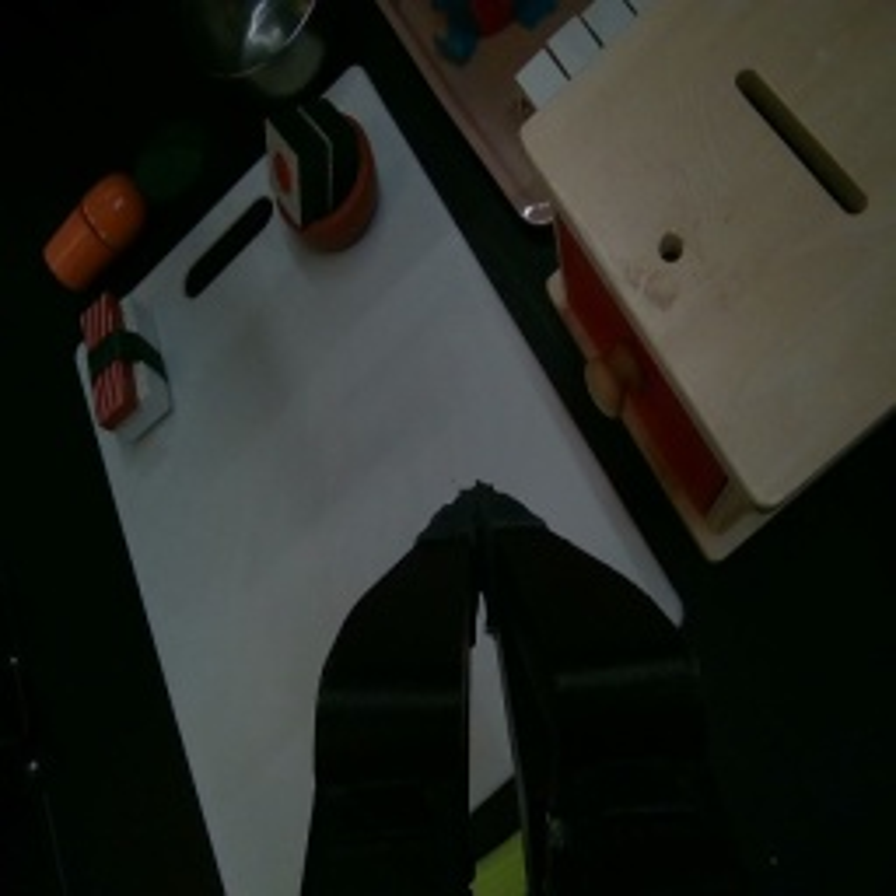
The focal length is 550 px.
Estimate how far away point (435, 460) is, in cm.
30.8
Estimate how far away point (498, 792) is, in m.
0.263
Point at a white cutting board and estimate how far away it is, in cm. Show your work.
Location: (323, 411)
Opposite edges: (141, 589), (531, 356)
Apparent size = sqrt((531 - 141)^2 + (589 - 356)^2) = 454 px
Real size ≈ 26.6 cm
Depth = focal length * real size / apparent size = 550 * 26.6 / 454 = 32.2 cm
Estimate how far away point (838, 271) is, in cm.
17.0
